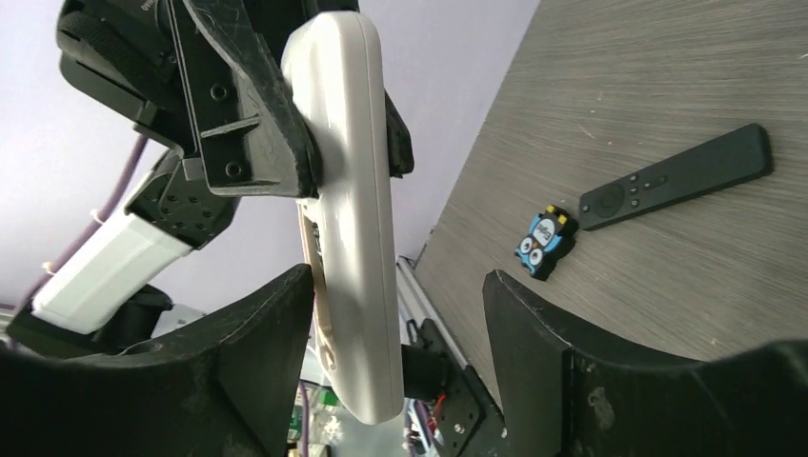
Is the target, the black remote at <725, 162>, left or right of where the fingers are?
Answer:
right
How far away along the pointing direction is the black remote at <725, 162> from the gripper fingertips (cm)?
Answer:
13.4
